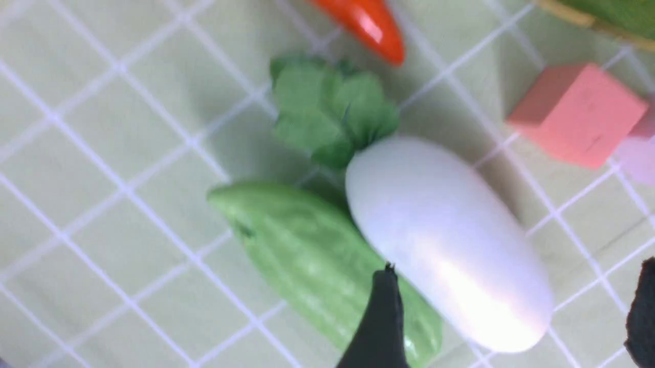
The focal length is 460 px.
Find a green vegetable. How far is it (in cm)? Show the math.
Position in the image: (337, 114)
Opposite edges: (278, 107), (397, 120)
Span in the image = sqrt((397 - 278)**2 + (120 - 107)**2) = 120 px
Real span ~ 5.6 cm
Depth = focal length * real span / span in the image = 460 * 5.6 / 120 = 21.5 cm
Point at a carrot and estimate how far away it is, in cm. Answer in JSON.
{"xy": [365, 17], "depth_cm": 20.6}
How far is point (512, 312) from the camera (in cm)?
19.4
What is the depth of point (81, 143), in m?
0.218
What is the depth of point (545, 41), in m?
0.233
